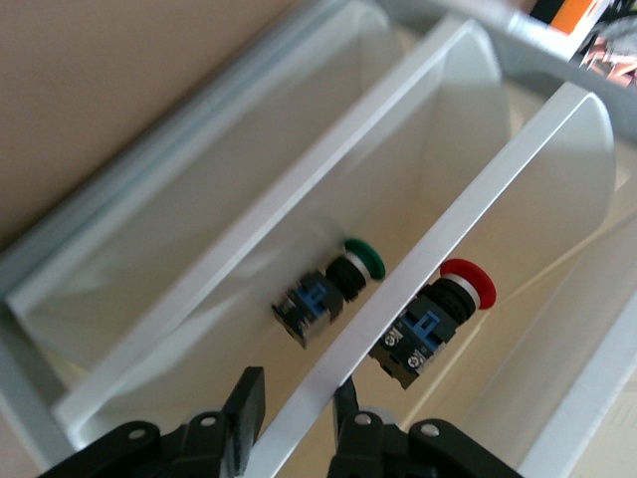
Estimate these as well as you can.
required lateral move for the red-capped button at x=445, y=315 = right
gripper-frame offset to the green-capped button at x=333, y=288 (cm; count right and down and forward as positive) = (1.8, -2.5, 9.3)
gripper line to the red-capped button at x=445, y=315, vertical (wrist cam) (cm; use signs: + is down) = -1.4
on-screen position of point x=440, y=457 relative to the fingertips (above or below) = below
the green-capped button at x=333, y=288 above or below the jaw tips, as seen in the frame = above
